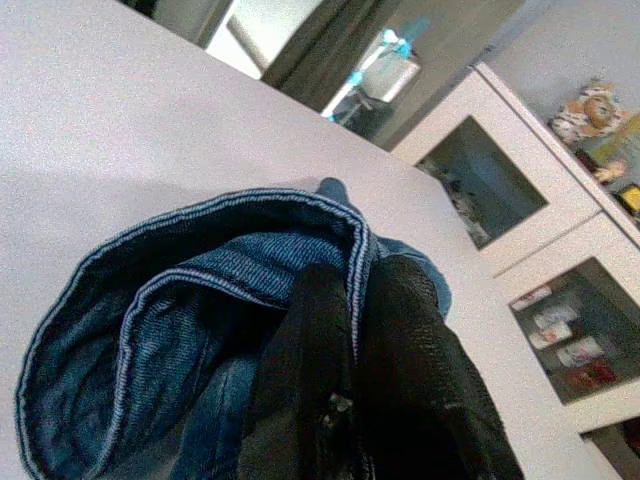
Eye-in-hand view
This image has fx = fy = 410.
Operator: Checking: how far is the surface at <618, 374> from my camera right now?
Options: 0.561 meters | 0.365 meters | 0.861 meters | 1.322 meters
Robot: 0.861 meters
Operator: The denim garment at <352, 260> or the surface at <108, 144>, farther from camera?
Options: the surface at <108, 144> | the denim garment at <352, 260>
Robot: the surface at <108, 144>
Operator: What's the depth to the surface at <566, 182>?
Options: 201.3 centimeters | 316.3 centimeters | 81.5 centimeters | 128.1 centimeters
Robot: 81.5 centimeters
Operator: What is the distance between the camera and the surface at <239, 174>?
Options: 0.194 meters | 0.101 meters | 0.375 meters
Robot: 0.375 meters
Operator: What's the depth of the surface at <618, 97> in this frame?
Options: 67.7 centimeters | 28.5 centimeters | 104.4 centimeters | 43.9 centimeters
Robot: 104.4 centimeters
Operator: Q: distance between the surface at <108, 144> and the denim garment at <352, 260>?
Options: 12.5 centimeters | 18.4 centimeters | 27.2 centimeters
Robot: 27.2 centimeters
